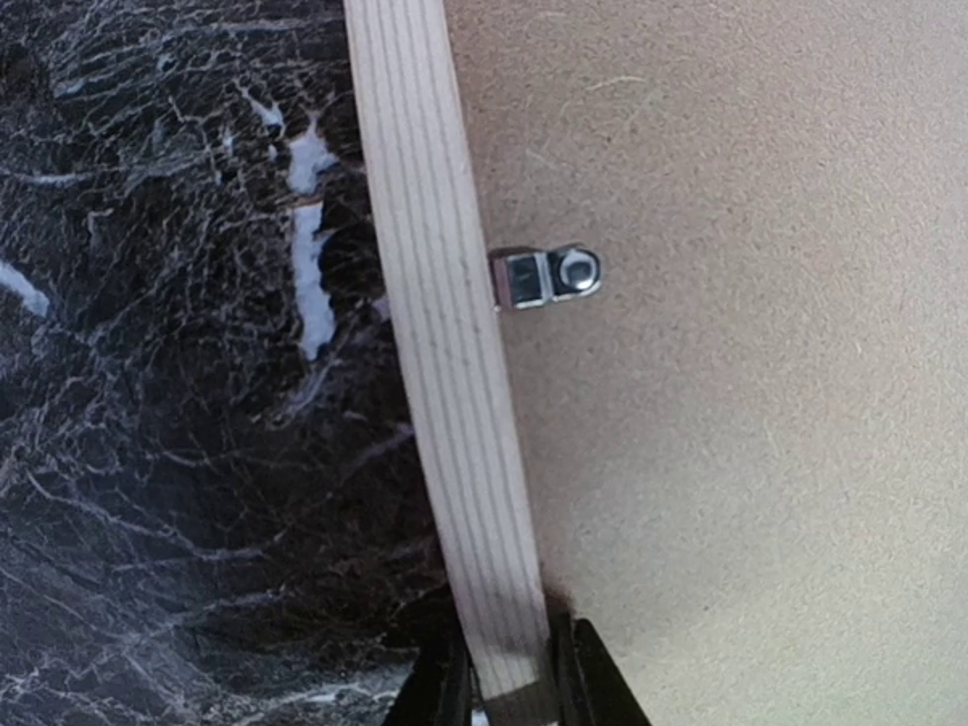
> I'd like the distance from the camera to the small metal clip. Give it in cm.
9.2 cm
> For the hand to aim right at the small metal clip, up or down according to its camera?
up
